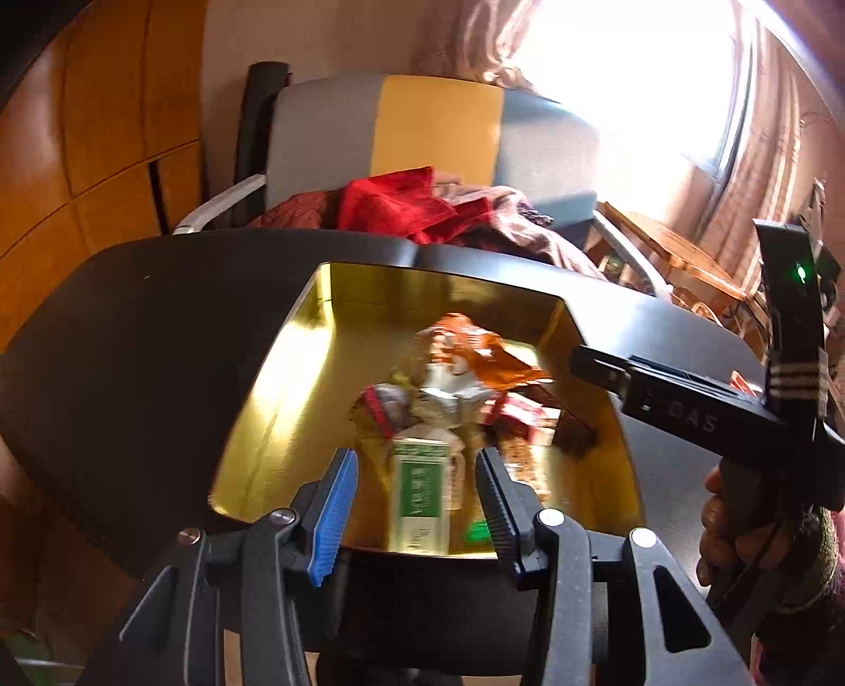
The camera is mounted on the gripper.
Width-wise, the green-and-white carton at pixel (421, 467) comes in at 32 mm.
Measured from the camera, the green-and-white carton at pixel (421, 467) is 179 mm away.
